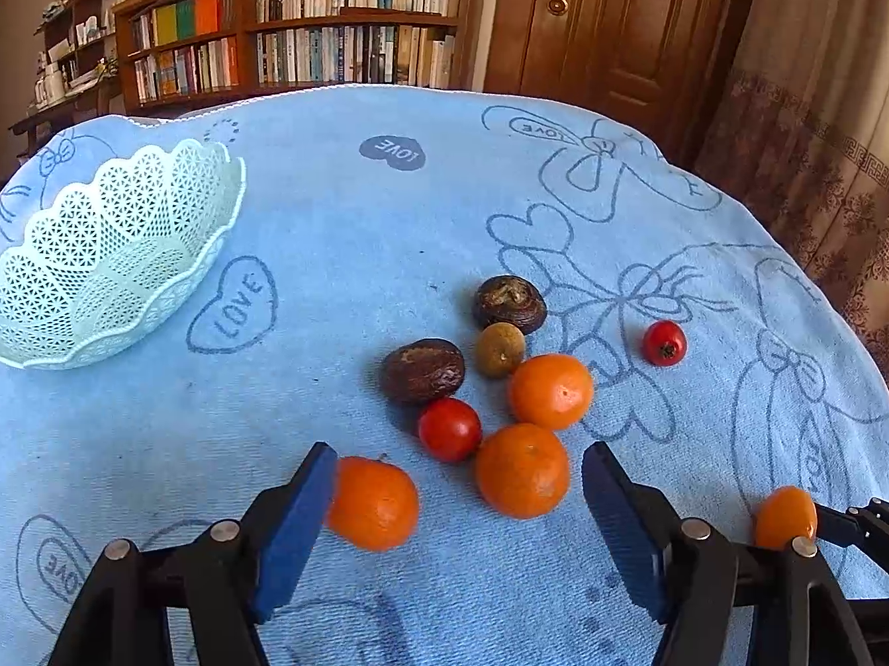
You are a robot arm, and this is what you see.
Prompt: Would the small tan fruit make it through a 6cm-wide passage? Reply YES or NO.
Response: YES.

Prompt: Checking: how far is the mint lattice basket from my camera right now, in cm?
Response: 23.2

Prompt: Give me the depth of the bookshelf. Use cm.
Response: 98.1

